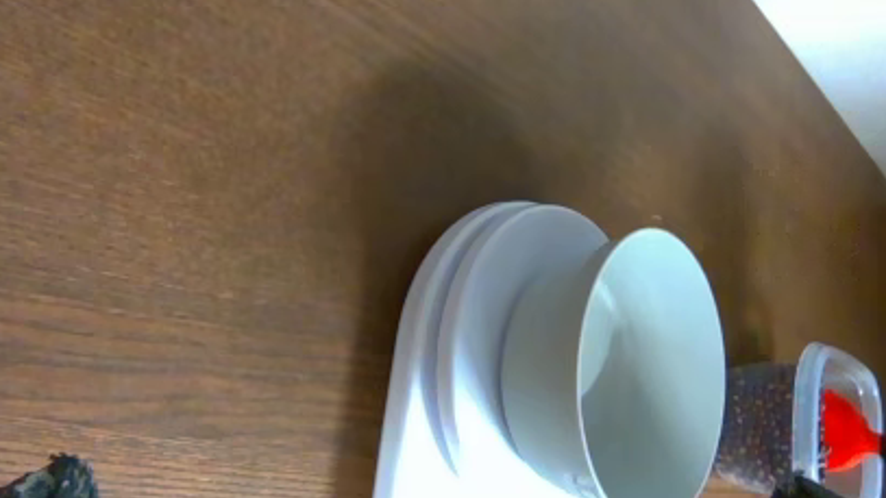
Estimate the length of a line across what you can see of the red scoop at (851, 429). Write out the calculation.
Physical span ≈ 4.4 cm
Edge pixels: (851, 405), (851, 466)
Span in pixels = 466 − 405 = 61 px
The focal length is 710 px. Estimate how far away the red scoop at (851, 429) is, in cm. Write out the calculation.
Depth = focal length × physical span / span in pixels = 710 × 4.4 / 61 = 51.2 cm
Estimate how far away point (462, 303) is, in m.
0.275
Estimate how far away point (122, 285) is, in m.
0.221
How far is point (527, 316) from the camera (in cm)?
27.9
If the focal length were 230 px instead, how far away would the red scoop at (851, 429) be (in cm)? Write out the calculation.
Depth = focal length × physical span / span in pixels = 230 × 4.4 / 61 = 16.6 cm
